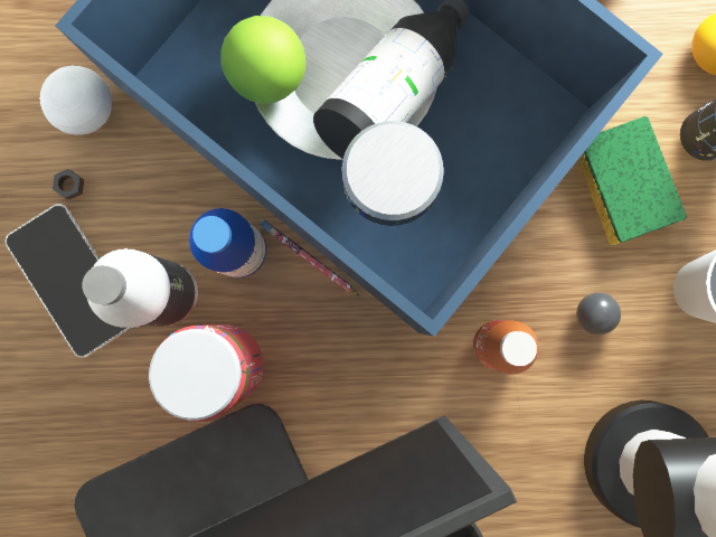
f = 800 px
<question>what is distance of the phone near x=59, y=276 to the camera
Report lengths in cm.</question>
<answer>about 80.9 centimetres</answer>
<question>How far from the camera would you say the bottle near x=506, y=346 is (cm)?</question>
<answer>about 70.1 centimetres</answer>
<question>Which of the jar near x=205, y=370 and pixel x=79, y=213 is the camera farther from?</question>
<answer>pixel x=79, y=213</answer>
<question>Roughly how far is pixel x=501, y=161 from the phone near x=59, y=276 in the actual scene (cm)?</question>
<answer>about 46.2 centimetres</answer>
<question>How far into the scene is pixel x=304, y=448, counting from the camera (cm)?</question>
<answer>about 80.6 centimetres</answer>
<question>Is the separation between pixel x=501, y=161 and the camera under 40 centimetres?</question>
<answer>no</answer>
<question>Tell me the distance between the camera and pixel x=137, y=492. Report lengths in cm.</question>
<answer>about 79.4 centimetres</answer>
<question>is pixel x=526, y=149 further away than 40 centimetres from cam</question>
<answer>yes</answer>
